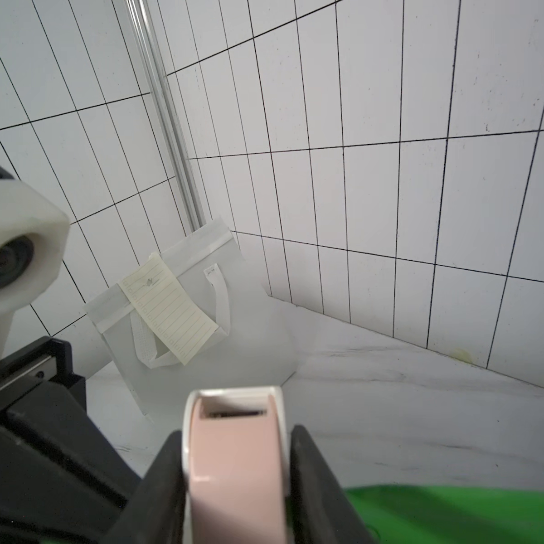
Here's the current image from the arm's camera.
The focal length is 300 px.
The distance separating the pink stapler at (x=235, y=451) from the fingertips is 16 mm.
